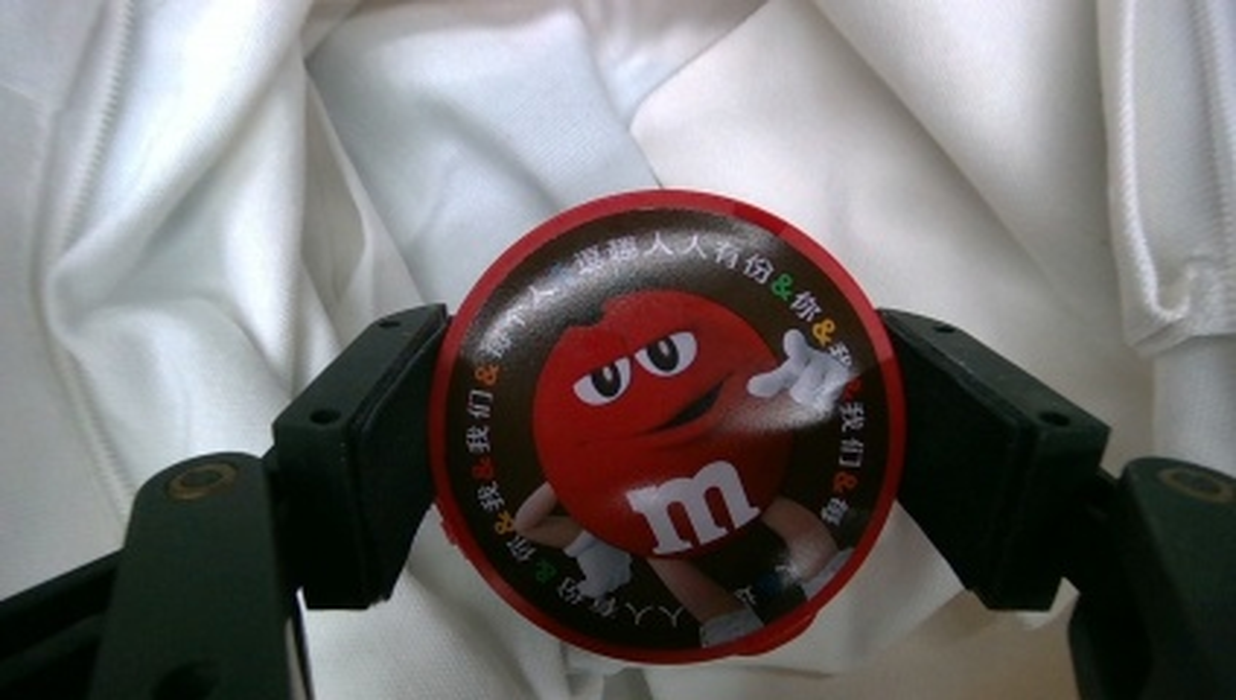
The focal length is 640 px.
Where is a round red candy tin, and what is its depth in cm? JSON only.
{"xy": [666, 430], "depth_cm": 7.3}
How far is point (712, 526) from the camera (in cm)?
7.3
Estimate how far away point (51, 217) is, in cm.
11.7
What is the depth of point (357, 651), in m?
0.11
